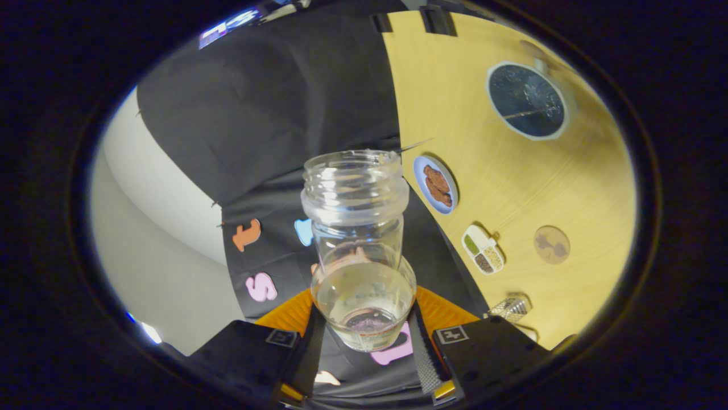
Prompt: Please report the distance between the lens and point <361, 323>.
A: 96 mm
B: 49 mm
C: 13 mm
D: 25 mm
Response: A

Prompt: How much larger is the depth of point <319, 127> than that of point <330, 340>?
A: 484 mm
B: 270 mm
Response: B

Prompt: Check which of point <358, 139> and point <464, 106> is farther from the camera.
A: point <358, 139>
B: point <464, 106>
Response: A

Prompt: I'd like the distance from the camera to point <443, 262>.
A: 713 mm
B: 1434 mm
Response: A

